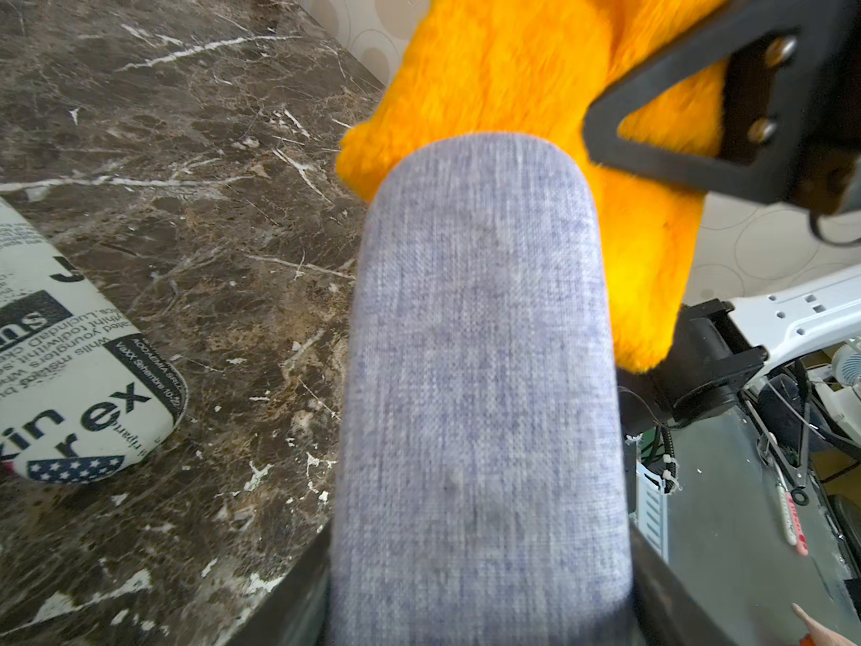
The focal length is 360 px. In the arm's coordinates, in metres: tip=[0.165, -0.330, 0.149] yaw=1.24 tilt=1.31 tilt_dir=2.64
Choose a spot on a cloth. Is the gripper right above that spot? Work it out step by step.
Cloth: pixel (479, 548)
Where the gripper would land: (478, 526)
Offset right in the image ≈ -0.016 m
Offset up in the image ≈ -0.013 m
Image right, in the arm's axes = (cos(yaw), sin(yaw)) = (cos(1.24), sin(1.24)) = (0.325, 0.946)
Image up, in the arm's axes = (-sin(yaw), cos(yaw)) = (-0.946, 0.325)
Move = offset right · image right + offset up · image up = -0.016 · (0.325, 0.946) + (-0.013) · (-0.946, 0.325) = (0.007, -0.019) m
New position = tip + move = (0.165, -0.330) + (0.007, -0.019) = (0.172, -0.349) m
Length of the move = √(0.007² + (-0.019)²) = 0.02025 m
Lined up (within 0.02 m)? 0.02025 ≥ 0.02, so no
